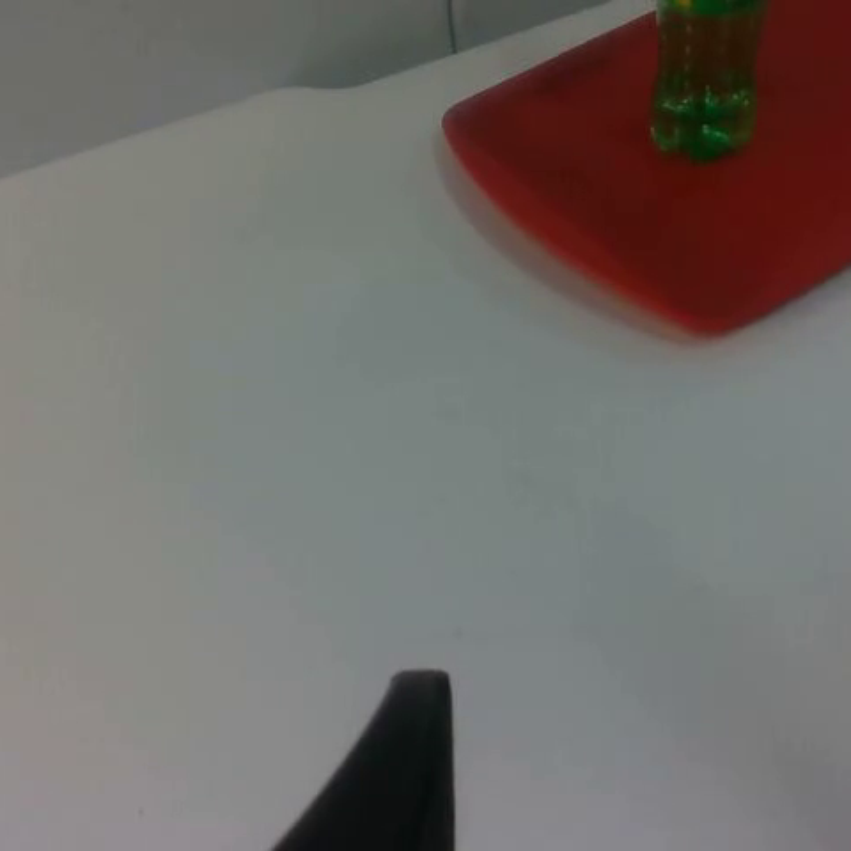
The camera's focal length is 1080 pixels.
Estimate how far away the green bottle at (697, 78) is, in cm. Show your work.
True span ≈ 5.4 cm
Endpoints: (658, 76), (753, 81)
Apparent span = √((753 − 658)² + (81 − 76)²) = 95 px
Distance from the camera = focal length × true span / apparent span = 1080 × 5.4 / 95 = 61.4 cm
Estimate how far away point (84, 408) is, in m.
0.562
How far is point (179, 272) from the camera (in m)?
0.628
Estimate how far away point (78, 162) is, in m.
0.710
